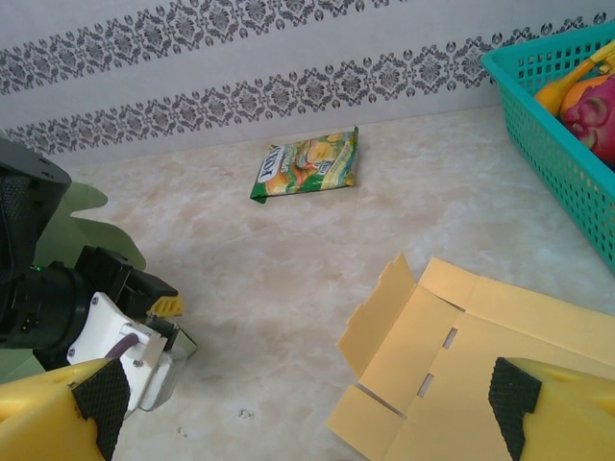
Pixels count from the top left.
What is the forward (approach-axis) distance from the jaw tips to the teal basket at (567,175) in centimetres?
24.9cm.
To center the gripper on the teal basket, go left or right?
Right.
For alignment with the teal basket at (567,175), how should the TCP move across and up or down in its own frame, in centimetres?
Right 22.8cm / down 2.3cm.
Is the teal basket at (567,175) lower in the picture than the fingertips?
No.
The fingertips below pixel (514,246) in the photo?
Yes.
